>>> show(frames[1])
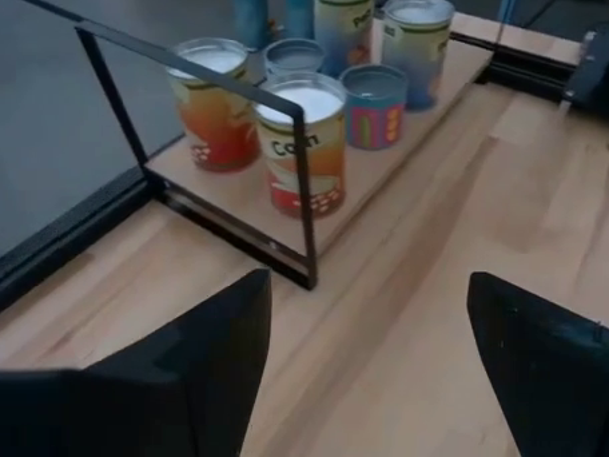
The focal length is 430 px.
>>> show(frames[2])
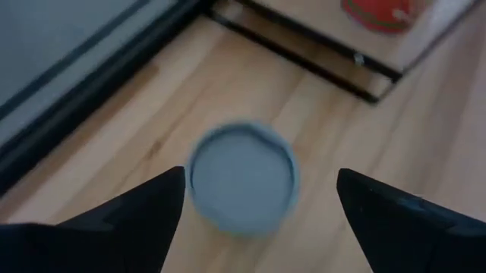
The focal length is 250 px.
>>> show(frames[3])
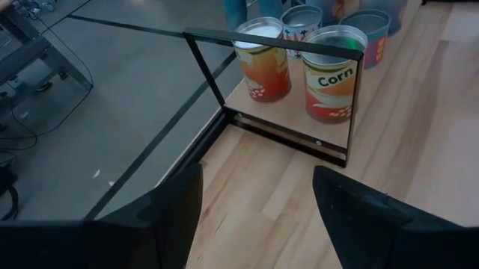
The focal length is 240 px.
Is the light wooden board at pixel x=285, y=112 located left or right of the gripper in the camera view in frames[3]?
right
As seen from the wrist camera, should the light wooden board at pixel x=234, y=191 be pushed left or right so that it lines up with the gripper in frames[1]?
right
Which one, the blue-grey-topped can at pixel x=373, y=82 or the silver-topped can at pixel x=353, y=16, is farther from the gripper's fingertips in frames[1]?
silver-topped can
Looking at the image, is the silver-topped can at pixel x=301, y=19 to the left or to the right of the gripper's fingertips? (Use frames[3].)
right
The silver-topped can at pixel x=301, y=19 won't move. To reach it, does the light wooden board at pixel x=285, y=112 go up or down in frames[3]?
up
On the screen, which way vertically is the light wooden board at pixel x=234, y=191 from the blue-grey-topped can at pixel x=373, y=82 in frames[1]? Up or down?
down
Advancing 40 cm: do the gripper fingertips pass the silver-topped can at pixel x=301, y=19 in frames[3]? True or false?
true
